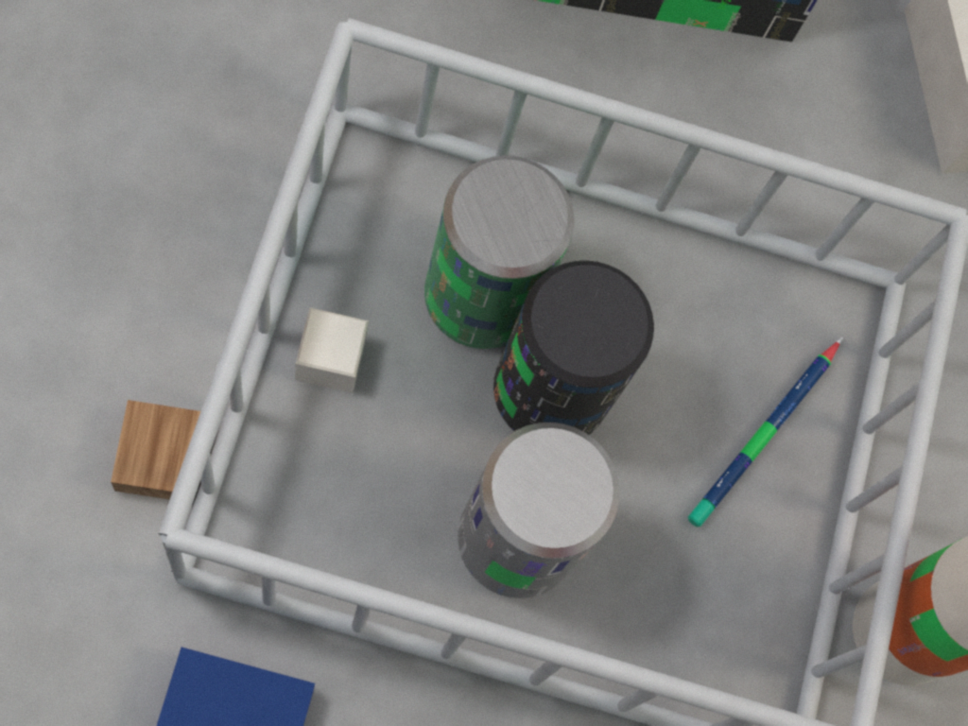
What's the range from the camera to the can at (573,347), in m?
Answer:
About 0.802 m.
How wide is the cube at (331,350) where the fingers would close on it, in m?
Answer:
About 0.032 m.
